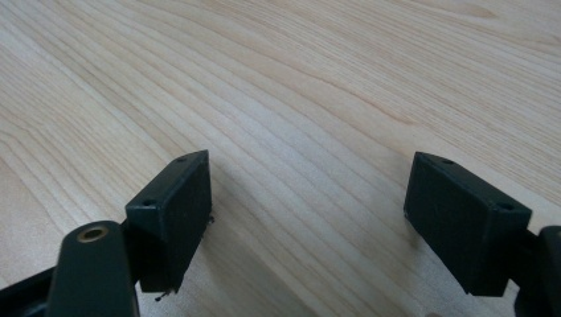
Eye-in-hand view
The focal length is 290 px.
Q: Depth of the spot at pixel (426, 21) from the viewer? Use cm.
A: approximately 15 cm
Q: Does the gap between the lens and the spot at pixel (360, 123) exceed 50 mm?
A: yes
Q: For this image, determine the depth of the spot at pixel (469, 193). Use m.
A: approximately 0.07 m
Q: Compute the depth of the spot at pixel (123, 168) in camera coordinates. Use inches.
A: approximately 5 in
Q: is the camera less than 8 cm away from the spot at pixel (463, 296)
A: no
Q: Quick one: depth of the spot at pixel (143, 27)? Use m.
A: approximately 0.15 m
